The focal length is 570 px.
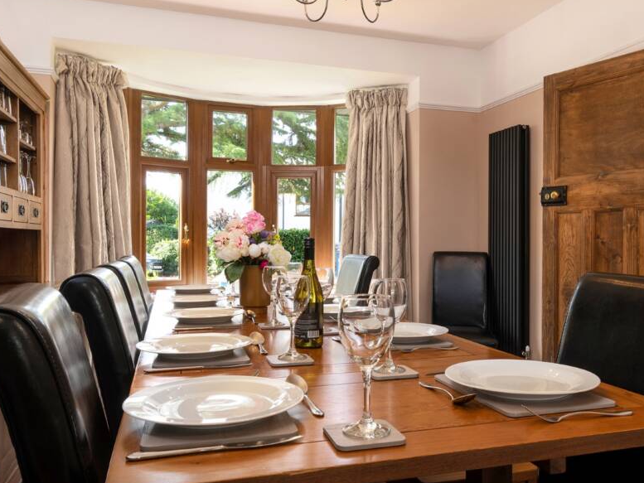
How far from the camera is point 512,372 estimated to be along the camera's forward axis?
3.77 feet

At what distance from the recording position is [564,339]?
55.2 inches

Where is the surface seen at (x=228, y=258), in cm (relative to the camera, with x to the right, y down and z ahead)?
(-37, 7, 231)

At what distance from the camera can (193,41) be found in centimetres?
388

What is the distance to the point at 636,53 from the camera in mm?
2737

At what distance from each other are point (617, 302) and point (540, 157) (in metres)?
2.69

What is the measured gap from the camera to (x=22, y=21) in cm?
362

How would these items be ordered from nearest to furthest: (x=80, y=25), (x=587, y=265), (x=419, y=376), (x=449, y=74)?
(x=419, y=376) → (x=587, y=265) → (x=80, y=25) → (x=449, y=74)

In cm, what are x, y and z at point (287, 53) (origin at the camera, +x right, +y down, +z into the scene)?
(-24, -132, 405)

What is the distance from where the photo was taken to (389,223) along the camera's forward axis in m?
4.48

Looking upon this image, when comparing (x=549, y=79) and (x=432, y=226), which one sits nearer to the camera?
(x=549, y=79)

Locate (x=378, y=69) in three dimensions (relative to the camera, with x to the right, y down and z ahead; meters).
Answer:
(0.42, -1.28, 4.25)

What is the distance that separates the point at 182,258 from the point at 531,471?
137 inches

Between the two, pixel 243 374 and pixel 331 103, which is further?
pixel 331 103

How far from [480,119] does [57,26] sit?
301 centimetres

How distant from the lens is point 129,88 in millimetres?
4575

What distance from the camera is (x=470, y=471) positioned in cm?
140

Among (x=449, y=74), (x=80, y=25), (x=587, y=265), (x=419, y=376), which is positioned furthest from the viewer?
(x=449, y=74)

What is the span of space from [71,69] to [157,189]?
3.86 feet

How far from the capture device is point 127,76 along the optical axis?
442cm

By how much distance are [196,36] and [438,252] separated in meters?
2.32

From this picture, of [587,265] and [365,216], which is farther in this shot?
[365,216]

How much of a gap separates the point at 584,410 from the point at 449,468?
1.00 feet
